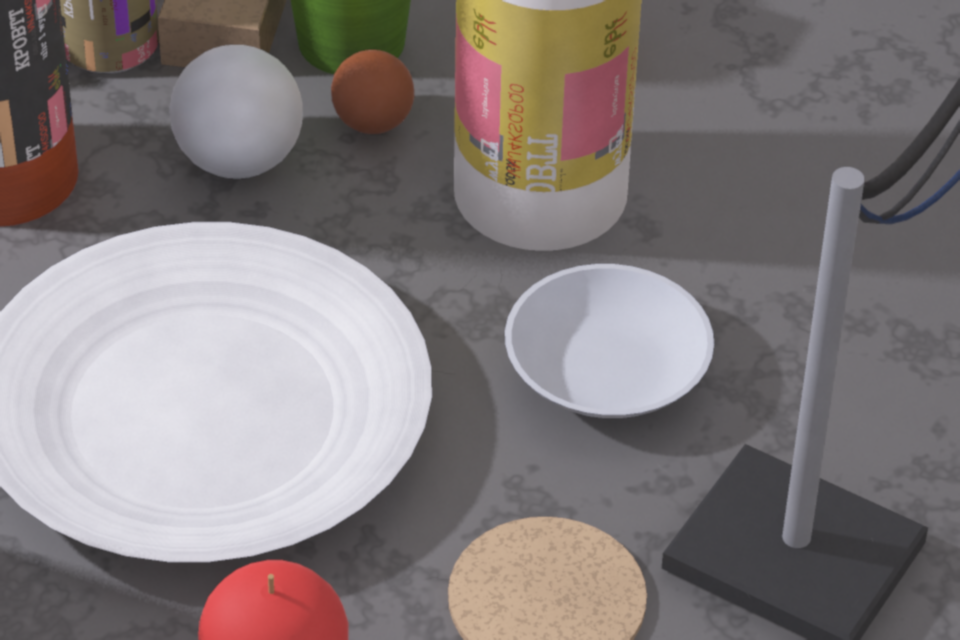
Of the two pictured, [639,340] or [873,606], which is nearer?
[873,606]

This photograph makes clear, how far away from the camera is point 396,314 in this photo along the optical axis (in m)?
1.427

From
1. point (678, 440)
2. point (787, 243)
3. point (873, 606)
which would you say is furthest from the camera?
point (787, 243)

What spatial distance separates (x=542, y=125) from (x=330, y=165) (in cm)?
14.7

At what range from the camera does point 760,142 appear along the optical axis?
60.86 inches

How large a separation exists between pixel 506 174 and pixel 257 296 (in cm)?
13.4

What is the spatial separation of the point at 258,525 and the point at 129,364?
12.6 cm

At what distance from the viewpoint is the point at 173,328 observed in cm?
144.1

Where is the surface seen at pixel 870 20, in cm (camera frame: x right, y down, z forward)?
(21.0, -16.1, 161.5)

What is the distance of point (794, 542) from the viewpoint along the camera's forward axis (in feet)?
4.381

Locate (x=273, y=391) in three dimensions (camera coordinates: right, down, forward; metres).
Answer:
(-0.097, 0.034, 1.413)

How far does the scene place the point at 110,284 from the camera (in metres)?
1.447

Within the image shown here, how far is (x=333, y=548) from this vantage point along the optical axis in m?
1.353

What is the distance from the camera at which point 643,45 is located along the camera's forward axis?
5.241ft

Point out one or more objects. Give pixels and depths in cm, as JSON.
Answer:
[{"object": "plate", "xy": [206, 391], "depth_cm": 141.3}, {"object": "ball", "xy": [372, 92], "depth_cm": 151.4}]

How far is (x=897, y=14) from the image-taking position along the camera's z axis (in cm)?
161.9

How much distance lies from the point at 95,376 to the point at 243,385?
0.070 meters
